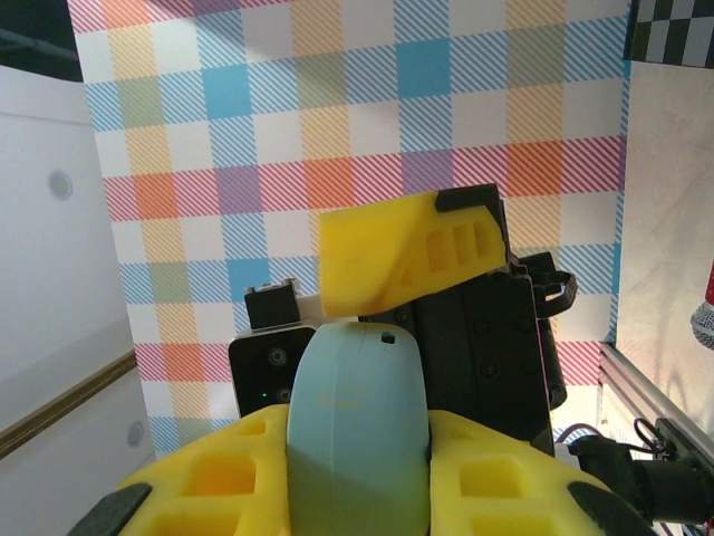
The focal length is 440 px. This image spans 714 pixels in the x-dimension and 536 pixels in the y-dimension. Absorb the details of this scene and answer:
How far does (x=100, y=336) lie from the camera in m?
2.213

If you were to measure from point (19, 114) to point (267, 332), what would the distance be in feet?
7.217

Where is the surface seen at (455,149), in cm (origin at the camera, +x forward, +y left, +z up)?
(73.9, -17.6, 20.3)

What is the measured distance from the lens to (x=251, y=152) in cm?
80.1

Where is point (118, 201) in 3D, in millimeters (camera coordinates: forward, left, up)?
(869, 465, 136)

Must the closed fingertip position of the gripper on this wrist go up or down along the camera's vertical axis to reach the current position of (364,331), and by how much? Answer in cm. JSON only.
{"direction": "up", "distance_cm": 2.2}

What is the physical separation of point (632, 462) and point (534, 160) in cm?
46.3

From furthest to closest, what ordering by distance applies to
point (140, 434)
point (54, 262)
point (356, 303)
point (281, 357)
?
point (140, 434) → point (54, 262) → point (281, 357) → point (356, 303)

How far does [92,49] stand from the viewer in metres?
0.805

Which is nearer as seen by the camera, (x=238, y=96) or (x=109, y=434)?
(x=238, y=96)

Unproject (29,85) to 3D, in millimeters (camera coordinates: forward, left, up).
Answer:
(1842, 1367, 780)

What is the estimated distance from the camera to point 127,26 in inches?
30.92

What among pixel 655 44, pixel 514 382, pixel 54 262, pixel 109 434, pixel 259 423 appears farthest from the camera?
pixel 109 434

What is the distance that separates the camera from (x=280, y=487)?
0.216 feet

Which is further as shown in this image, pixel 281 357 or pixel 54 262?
pixel 54 262

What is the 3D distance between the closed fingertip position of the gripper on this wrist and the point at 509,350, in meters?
0.085

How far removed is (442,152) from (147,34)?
569mm

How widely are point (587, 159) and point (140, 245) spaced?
841 mm

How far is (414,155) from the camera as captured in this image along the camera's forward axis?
0.753m

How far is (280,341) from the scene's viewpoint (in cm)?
18.6

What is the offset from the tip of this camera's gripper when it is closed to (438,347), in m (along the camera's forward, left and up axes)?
(0.075, -0.032, 0.005)

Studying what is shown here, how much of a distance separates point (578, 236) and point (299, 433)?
2.539 ft

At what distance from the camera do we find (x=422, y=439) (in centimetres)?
7.6

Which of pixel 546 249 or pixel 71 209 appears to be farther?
pixel 71 209

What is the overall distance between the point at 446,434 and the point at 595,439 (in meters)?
0.528

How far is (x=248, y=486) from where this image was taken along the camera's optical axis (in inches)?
2.68

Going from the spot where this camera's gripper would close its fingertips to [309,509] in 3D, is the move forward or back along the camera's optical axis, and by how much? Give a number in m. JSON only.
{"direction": "back", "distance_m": 0.036}
